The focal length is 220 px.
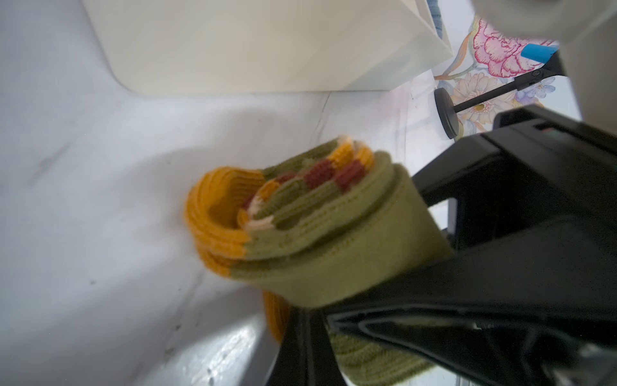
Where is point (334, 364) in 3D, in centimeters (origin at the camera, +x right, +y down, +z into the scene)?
(0.8, 4.7, 6.1)

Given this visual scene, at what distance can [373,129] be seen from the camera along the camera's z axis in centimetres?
21.1

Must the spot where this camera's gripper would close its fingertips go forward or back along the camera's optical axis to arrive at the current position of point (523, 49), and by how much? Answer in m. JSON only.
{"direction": "forward", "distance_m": 0.344}

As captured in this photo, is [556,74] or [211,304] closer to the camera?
[211,304]

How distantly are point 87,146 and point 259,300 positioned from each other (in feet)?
0.253

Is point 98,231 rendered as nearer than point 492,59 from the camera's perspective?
Yes

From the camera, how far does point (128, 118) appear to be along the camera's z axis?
7.1 centimetres

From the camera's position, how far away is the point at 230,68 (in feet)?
0.265

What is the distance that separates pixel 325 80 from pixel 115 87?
0.106 m

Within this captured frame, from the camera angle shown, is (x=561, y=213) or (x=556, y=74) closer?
(x=561, y=213)

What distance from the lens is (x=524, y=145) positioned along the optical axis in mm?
77

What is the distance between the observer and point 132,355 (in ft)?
0.201

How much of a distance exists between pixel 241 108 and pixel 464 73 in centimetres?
68.2

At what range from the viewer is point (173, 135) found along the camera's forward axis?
79 mm

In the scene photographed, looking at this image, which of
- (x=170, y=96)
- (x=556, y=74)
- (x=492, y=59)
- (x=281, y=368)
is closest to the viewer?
(x=281, y=368)

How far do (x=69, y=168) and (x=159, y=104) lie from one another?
3.3 cm

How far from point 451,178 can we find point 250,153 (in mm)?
84

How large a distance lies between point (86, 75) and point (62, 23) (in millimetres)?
15

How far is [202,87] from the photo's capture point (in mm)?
85

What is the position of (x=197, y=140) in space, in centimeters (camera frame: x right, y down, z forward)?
(-4.3, -1.7, 8.6)

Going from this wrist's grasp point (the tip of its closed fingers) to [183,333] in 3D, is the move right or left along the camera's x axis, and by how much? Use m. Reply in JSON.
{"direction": "left", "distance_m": 0.039}

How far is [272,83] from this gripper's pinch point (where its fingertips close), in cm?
10.2

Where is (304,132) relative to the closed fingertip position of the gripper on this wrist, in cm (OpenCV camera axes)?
(0.0, -8.3, 4.1)

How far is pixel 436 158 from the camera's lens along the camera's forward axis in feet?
0.310

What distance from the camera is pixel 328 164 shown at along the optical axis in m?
0.065

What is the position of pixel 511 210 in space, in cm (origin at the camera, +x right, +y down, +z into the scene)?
(7.9, 0.8, 8.3)

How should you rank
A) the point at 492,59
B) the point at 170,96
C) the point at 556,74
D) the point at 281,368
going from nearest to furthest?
the point at 281,368
the point at 170,96
the point at 556,74
the point at 492,59
